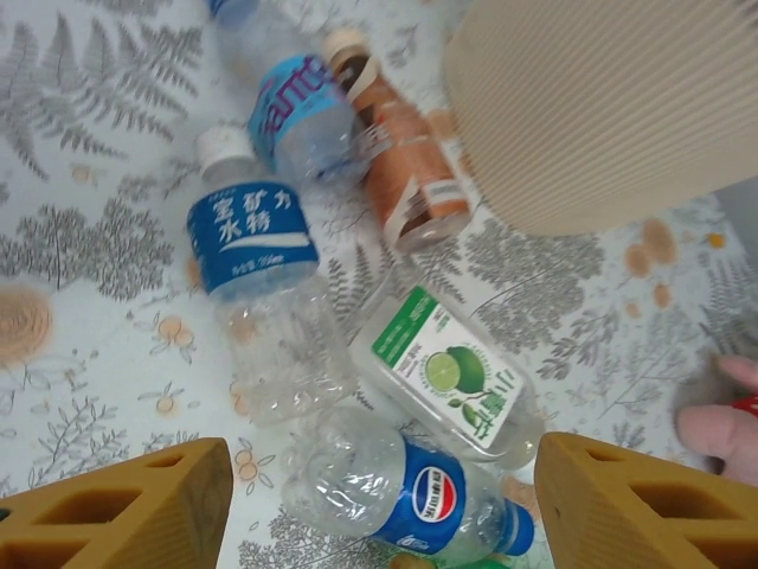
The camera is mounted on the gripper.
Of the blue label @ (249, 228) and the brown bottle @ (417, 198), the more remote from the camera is the brown bottle.
